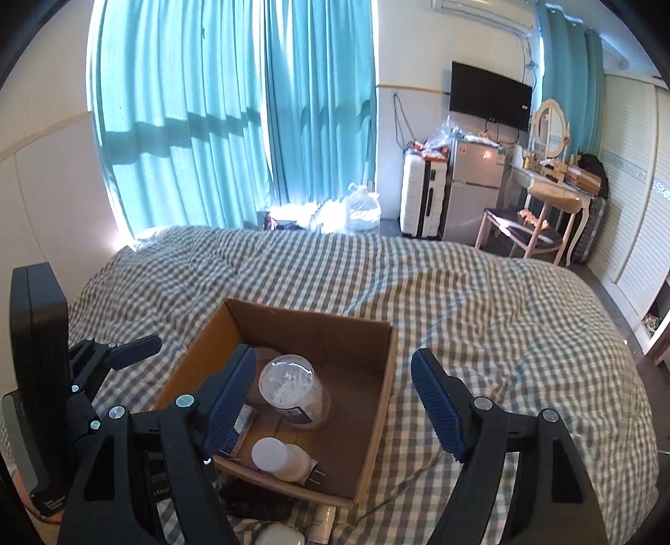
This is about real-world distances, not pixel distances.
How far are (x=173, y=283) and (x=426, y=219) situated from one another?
171.2cm

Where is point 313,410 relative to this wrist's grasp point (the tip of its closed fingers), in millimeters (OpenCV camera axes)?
(-25, 100, 121)

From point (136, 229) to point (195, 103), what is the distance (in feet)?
2.513

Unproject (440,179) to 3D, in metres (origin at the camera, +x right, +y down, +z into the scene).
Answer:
(0.721, -0.697, 1.562)

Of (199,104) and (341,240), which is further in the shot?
(199,104)

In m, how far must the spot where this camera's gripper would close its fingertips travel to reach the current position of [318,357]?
0.223

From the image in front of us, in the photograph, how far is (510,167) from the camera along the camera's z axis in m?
1.637

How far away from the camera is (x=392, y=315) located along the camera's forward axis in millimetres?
410

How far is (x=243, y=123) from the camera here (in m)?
1.509

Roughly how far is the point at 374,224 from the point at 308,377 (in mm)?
1497

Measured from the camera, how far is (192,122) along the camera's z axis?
1041 mm

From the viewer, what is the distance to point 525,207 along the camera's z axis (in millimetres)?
1468

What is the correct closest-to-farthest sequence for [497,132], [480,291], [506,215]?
[480,291] → [506,215] → [497,132]

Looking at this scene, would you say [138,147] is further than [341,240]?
Yes

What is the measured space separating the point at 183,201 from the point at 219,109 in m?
0.655

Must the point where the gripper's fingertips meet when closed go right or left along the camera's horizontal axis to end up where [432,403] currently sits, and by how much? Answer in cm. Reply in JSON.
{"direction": "right", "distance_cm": 3.6}

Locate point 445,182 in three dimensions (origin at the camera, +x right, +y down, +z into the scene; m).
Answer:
(0.765, -0.680, 1.580)

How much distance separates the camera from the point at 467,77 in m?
1.297

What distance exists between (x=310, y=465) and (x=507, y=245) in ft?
7.272

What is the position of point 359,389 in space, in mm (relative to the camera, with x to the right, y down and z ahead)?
(31, 140, 316)

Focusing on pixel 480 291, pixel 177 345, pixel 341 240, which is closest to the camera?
pixel 177 345

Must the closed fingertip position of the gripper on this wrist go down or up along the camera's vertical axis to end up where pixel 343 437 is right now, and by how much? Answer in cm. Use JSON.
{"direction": "down", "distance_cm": 15.1}

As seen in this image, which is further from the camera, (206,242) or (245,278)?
(206,242)

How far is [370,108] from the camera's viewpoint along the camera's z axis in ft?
5.825

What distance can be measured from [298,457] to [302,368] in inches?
3.68

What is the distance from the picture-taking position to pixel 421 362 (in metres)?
0.100

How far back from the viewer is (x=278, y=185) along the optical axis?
2230 millimetres
